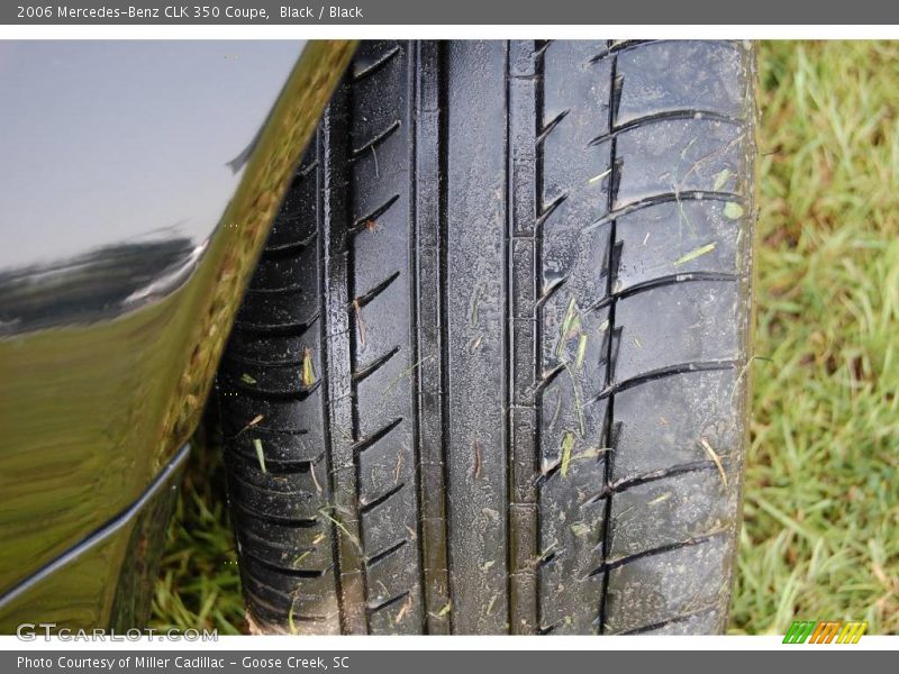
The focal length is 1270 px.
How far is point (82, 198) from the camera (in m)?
0.455
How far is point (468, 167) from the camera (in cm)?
56.0
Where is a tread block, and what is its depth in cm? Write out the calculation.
Location: (682, 79)
Edge pixels: (621, 83), (748, 73)
Span in the image = √((748 − 621)² + (83 − 73)²) = 127 px
True span ≈ 5.6 cm
Depth = focal length × true span ÷ span in the image = 1270 × 5.6 ÷ 127 = 56.0 cm
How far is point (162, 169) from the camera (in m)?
0.460
